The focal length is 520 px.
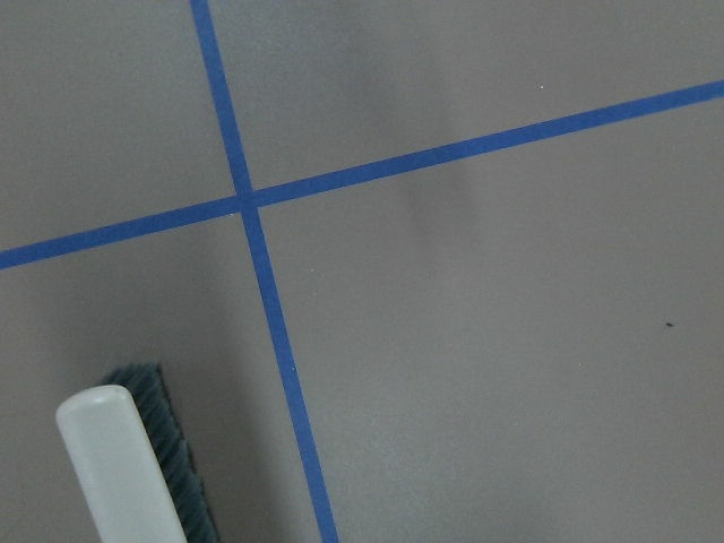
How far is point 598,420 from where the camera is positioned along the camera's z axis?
0.320m

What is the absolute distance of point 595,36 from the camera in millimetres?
312

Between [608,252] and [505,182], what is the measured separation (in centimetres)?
7.6

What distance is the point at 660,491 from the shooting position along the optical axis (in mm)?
322

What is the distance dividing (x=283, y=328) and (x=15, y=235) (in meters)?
0.164

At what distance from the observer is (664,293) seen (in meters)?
0.319

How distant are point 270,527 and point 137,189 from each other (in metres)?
0.216

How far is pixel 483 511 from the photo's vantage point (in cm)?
31.9

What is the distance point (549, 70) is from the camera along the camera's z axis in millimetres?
312

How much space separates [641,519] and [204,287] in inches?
11.94

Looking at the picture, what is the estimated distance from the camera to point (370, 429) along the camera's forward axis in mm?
315

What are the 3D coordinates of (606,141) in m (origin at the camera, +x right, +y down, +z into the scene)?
(0.146, -0.077, 0.314)

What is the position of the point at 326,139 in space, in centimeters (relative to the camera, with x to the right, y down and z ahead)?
(-2.2, -7.7, 30.8)

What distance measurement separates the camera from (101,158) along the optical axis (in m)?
0.304

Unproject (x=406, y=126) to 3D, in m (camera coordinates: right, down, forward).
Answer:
(0.026, -0.085, 0.310)

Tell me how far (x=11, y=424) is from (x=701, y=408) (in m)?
0.416

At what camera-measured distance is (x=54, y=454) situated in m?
0.309

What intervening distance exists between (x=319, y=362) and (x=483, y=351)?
99 millimetres
